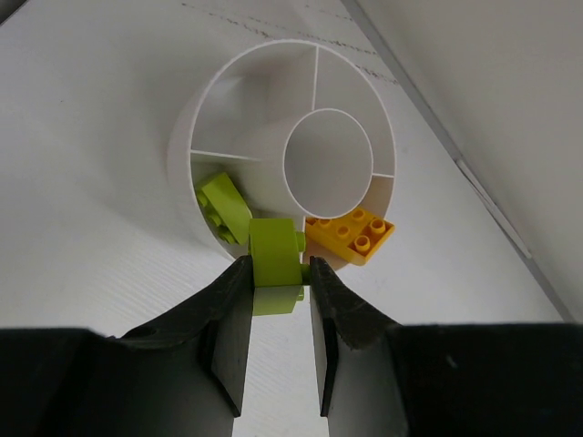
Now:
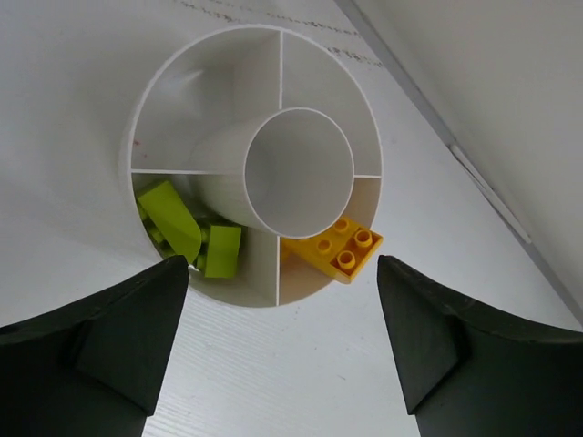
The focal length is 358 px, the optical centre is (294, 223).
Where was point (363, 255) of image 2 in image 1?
[376, 240]
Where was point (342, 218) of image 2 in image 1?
[360, 209]
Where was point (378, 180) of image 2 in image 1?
[391, 179]
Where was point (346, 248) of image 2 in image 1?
[362, 233]
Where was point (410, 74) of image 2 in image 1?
[422, 92]
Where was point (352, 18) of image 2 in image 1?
[372, 40]
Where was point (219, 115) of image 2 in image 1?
[254, 116]
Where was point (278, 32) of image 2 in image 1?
[314, 47]
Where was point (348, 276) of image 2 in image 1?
[363, 257]
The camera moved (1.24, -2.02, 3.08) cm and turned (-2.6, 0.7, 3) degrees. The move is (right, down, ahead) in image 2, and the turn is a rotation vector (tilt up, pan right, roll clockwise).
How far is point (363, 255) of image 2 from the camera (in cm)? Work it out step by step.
In image 1: (376, 240)
Lens distortion: small
With the camera's turn undone = (376, 240) rotated by (2.6, -0.7, -3) degrees = (372, 220)
Parallax in y = 220 − 255 = -35 px
Pixels from centre = 220 − 223 = -3 px
Depth = (focal length × move down − pixels from centre × move ahead) ÷ parallax = (358 × (-2.02) − (-3) × 3.08) ÷ (-35) = (-723.16 − (-9.24)) ÷ (-35) = -713.92 ÷ (-35) = 20.4 cm
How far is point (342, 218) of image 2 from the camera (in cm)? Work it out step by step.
In image 1: (360, 209)
Lens distortion: small
With the camera's turn undone = (360, 209) rotated by (2.6, -0.7, -3) degrees = (354, 189)
Parallax in y = 189 − 218 = -29 px
Pixels from centre = 189 − 223 = -34 px
Depth = (focal length × move down − pixels from centre × move ahead) ÷ parallax = (358 × (-2.02) − (-34) × 3.08) ÷ (-29) = (-723.16 − (-104.72)) ÷ (-29) = -618.44 ÷ (-29) = 21.3 cm
